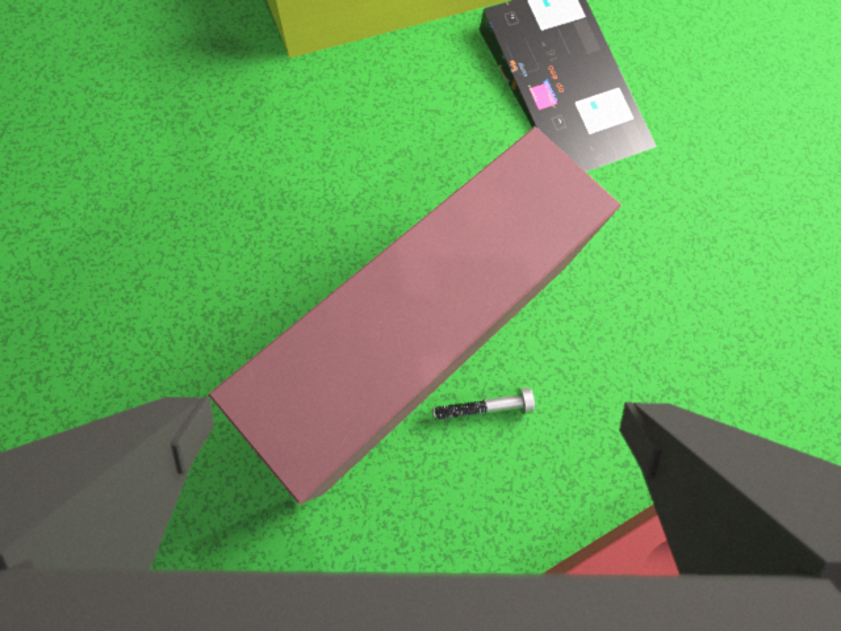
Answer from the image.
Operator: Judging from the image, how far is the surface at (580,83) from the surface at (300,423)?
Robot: Approx. 224 millimetres
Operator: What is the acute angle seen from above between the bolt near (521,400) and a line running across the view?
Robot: Approx. 8 degrees
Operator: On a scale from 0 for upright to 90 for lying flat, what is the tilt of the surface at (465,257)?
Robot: Approx. 90 degrees
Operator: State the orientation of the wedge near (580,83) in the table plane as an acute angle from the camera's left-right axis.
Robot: Approx. 67 degrees
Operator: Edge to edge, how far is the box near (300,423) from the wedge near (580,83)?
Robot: Approx. 34 millimetres
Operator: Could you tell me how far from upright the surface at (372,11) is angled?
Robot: Approx. 0 degrees
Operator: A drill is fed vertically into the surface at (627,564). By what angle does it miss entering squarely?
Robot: Approx. 0 degrees
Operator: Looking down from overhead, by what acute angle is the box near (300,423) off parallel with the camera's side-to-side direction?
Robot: Approx. 43 degrees
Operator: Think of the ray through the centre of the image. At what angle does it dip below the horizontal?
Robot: Approx. 73 degrees
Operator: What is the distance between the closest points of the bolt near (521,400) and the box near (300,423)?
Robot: Approx. 5 millimetres
